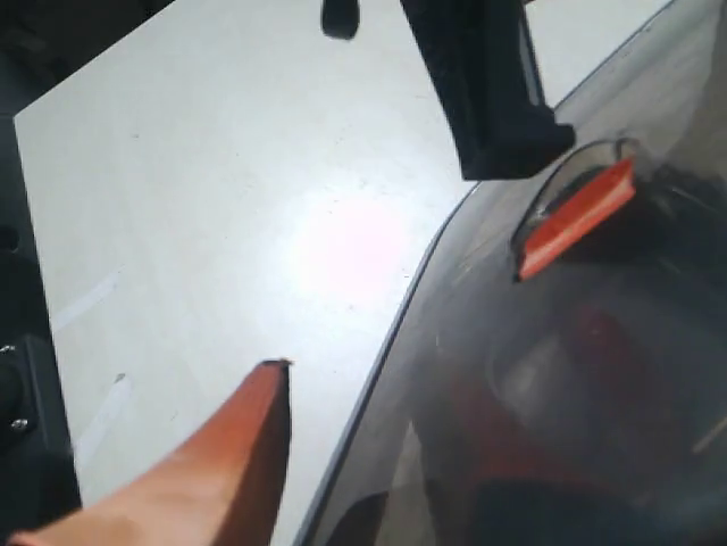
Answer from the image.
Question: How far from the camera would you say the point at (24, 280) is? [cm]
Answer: 53 cm

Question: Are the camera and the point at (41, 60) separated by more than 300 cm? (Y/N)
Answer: N

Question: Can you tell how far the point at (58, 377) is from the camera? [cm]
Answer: 45 cm

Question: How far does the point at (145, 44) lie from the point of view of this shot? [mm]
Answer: 716 mm

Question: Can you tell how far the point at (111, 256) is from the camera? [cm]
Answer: 51 cm

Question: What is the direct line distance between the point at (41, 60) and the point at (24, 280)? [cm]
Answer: 141 cm

